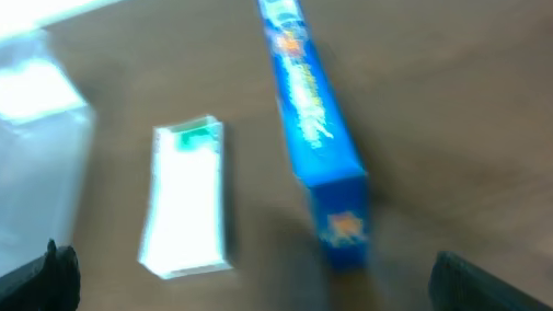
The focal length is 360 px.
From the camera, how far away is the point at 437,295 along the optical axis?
0.314 feet

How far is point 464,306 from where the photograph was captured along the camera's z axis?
84mm

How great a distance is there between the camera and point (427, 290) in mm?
207

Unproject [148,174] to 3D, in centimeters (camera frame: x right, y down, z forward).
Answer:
(-11.1, 1.7, 30.2)

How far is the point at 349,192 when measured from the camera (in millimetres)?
155

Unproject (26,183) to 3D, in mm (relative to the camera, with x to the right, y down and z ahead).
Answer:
(-242, 27, 328)

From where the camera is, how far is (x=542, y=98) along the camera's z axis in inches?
10.61

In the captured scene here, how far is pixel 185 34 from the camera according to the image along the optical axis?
0.429 meters

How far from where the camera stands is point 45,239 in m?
0.282

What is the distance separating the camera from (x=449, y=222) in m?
0.228

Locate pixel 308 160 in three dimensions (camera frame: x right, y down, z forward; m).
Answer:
(0.013, 0.002, 0.151)

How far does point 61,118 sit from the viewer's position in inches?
14.88

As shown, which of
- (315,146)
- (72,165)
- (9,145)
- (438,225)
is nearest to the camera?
(315,146)

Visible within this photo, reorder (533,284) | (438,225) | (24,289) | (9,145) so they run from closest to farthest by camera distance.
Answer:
(24,289), (533,284), (438,225), (9,145)

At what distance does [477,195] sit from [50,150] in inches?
14.93

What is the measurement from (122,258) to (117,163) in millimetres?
98

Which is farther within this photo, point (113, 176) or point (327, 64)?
point (327, 64)

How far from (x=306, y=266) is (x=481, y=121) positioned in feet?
0.548

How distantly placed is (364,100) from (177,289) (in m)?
0.207

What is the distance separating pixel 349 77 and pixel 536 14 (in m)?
0.172

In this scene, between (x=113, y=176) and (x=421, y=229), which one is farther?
(x=113, y=176)

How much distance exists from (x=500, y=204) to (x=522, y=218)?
0.013 m

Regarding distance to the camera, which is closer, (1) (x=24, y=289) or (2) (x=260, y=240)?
(1) (x=24, y=289)
